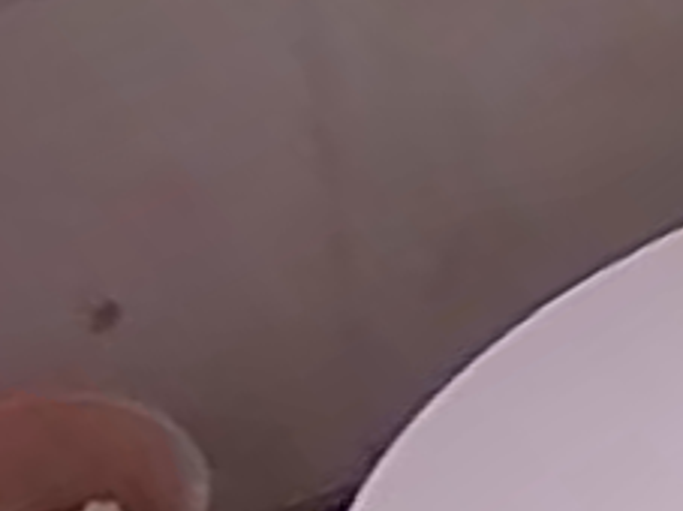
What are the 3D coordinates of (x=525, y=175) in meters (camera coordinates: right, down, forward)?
(0.124, -0.054, 1.336)

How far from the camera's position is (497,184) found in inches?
52.42

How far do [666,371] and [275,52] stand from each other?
1.343ft

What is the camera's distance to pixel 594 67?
1306 millimetres

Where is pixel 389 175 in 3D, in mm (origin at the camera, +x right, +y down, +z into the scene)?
(32, -52, 1304)

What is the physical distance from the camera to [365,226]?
52.06 inches

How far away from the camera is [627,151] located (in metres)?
1.34

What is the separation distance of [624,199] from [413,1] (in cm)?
22.5

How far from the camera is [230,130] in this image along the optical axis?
1263 millimetres

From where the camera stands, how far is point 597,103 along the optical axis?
1.32 m

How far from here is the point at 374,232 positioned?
1326 millimetres

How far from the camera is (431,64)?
1.27 meters

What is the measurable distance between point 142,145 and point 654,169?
352 mm

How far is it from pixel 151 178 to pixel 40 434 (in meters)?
0.17

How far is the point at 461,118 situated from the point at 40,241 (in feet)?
0.92

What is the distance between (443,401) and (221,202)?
424 millimetres

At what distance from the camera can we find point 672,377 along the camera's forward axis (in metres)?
0.92

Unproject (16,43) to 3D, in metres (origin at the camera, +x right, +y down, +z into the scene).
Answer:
(-0.189, -0.124, 1.190)
